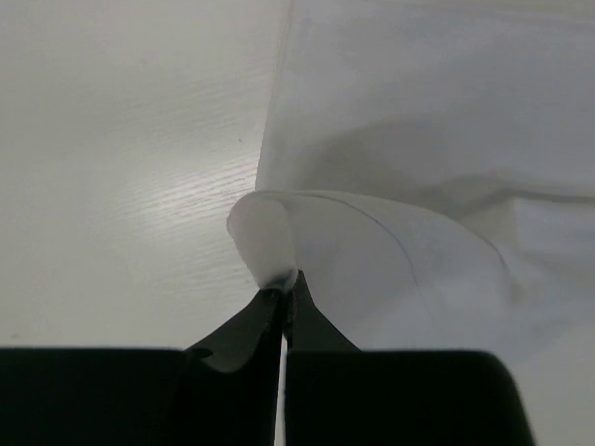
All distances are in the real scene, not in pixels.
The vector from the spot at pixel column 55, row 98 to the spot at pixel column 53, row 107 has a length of 0.3 inches.
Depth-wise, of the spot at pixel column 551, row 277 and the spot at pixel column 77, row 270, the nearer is the spot at pixel column 551, row 277.
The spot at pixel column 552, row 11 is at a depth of 9.6 inches.
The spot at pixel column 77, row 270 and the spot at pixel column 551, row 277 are 14.3 inches apart.
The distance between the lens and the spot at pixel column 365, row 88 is 10.4 inches.
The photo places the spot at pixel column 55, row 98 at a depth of 11.2 inches.
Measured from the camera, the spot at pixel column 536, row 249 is 10.7 inches away.
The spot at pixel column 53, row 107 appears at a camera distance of 11.3 inches.
